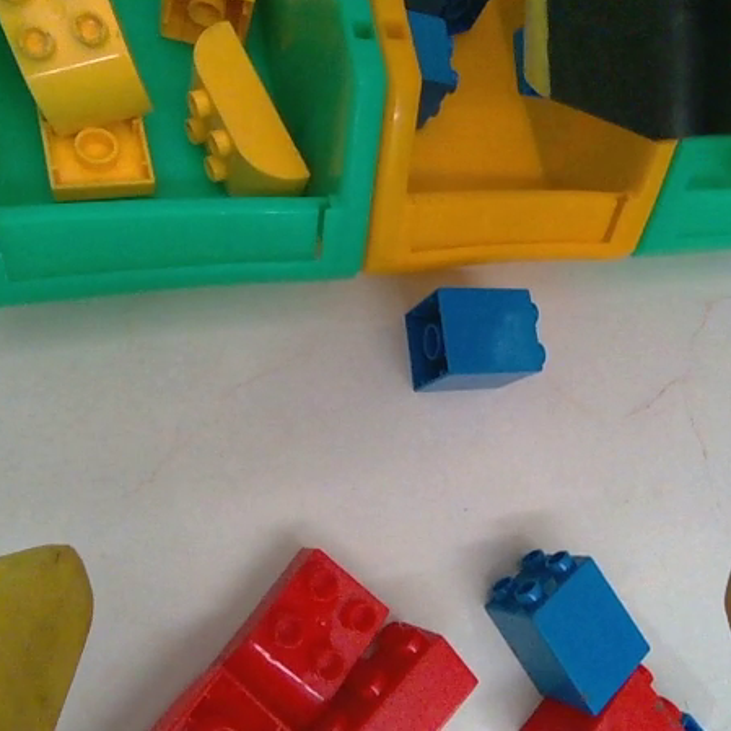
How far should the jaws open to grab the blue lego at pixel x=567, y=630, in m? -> Around 0.042 m across.
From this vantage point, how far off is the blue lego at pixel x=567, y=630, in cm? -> Roughly 20.8 cm.
